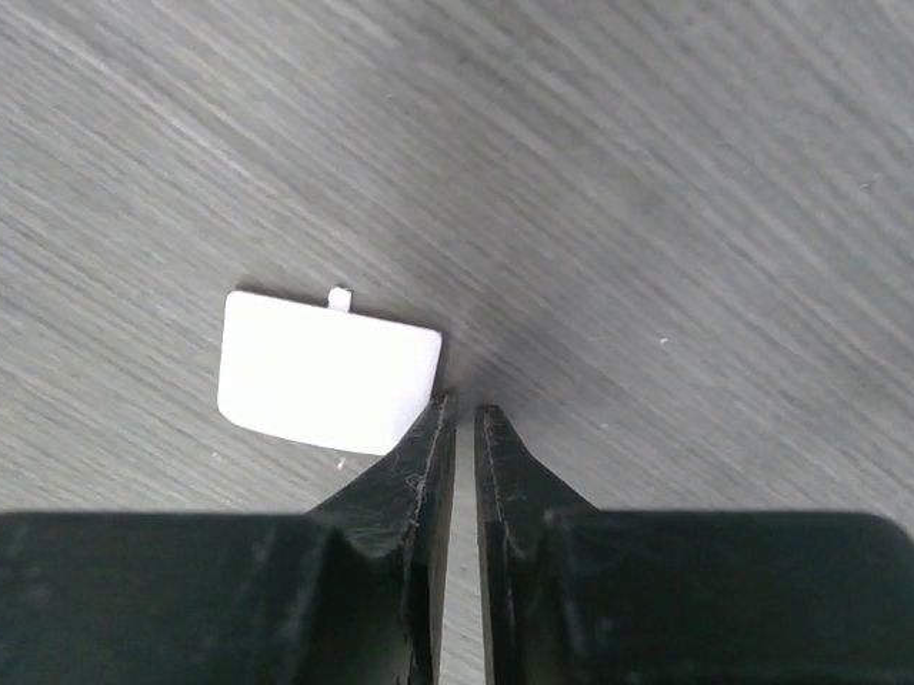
Are my fingertips within 1 centimetre of the small white plastic cover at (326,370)?
no
